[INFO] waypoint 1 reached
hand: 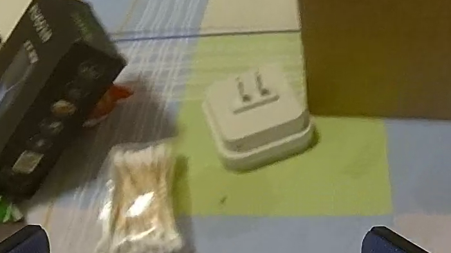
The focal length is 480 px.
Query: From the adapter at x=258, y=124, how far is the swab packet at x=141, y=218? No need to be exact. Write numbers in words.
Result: nine centimetres
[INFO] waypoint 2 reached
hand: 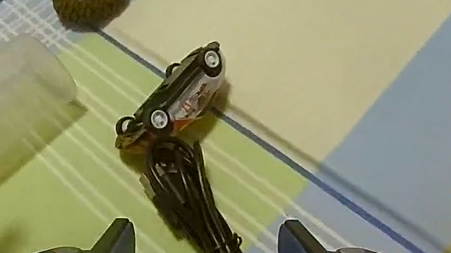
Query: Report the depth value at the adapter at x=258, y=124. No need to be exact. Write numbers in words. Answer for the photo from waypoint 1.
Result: thirty centimetres
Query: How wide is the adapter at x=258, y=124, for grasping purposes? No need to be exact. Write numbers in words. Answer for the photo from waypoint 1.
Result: six centimetres
